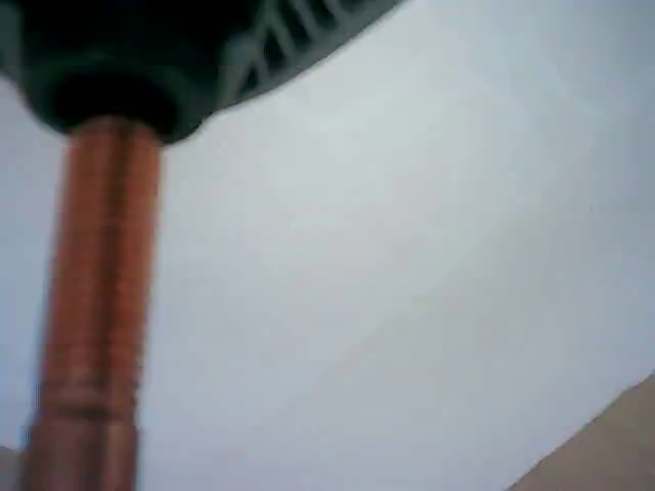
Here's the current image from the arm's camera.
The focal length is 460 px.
### Estimate the camera's range to the point at [516, 462].
A. 25.1 centimetres B. 15.6 centimetres C. 65.0 centimetres D. 40.4 centimetres
A

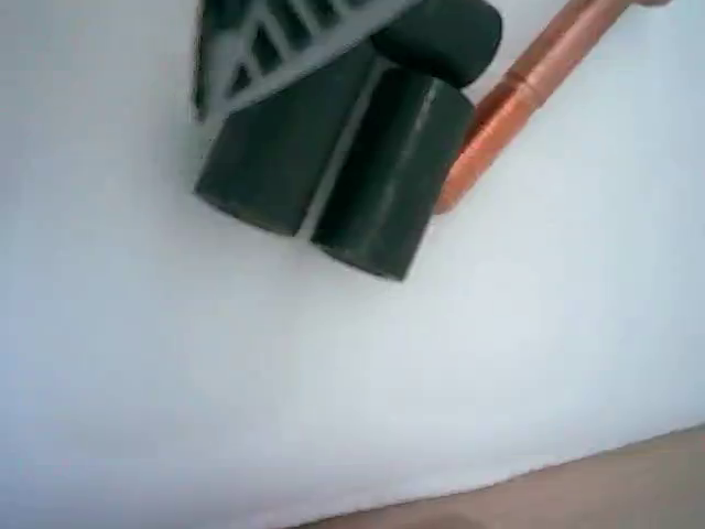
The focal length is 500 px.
### Estimate the camera's range to the point at [698, 249].
A. 51.1 centimetres B. 15.3 centimetres C. 28.0 centimetres D. 93.4 centimetres
B

